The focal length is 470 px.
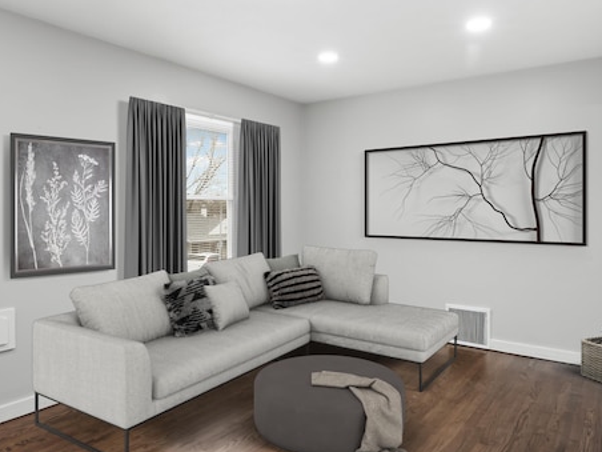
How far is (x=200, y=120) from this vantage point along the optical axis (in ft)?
14.5

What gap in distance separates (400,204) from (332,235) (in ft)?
3.02

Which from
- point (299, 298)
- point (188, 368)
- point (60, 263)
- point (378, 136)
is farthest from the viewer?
point (378, 136)

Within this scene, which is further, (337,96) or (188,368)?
(337,96)

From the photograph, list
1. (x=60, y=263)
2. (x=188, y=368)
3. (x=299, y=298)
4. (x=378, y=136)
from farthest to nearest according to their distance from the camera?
(x=378, y=136) → (x=299, y=298) → (x=60, y=263) → (x=188, y=368)

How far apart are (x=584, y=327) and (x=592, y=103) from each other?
190 cm

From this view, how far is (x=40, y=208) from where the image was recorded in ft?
10.1

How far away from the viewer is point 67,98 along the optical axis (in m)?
3.26

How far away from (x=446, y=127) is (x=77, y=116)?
3.38 m

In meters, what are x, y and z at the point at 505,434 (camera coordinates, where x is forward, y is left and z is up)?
(2.84, -1.18, -1.20)

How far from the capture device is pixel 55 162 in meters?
3.16

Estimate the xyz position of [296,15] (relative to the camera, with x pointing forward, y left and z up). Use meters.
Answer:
(3.05, 0.03, 1.38)

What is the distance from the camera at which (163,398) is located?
2.52 metres

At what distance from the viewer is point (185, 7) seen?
2903 mm

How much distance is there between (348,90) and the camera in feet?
16.6

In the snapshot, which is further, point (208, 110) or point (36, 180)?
point (208, 110)

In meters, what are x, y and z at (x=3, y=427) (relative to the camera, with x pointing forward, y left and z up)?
(2.89, 1.82, -1.23)

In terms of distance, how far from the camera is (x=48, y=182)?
3.12 m

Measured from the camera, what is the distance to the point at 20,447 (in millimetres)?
2632

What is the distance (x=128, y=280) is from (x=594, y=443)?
2910 mm

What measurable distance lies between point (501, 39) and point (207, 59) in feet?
7.63

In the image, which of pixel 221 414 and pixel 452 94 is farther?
pixel 452 94

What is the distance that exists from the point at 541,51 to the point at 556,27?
530mm
